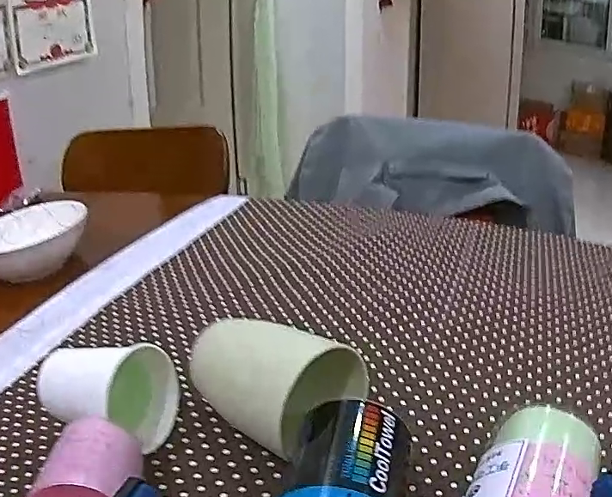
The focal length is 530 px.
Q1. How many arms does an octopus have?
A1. Eight arms

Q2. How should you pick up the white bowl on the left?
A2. Grip it gently by the rim and keep it level, in case there is something in it.

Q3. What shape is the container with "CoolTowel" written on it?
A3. It is shaped like a cylinder.

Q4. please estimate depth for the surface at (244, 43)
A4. 230 centimeters.

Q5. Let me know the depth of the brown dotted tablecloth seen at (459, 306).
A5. 48 centimeters.

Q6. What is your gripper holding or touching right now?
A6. Your gripper's fingers can't be seen in this view, so it isn't clear that it's holding or touching anything.

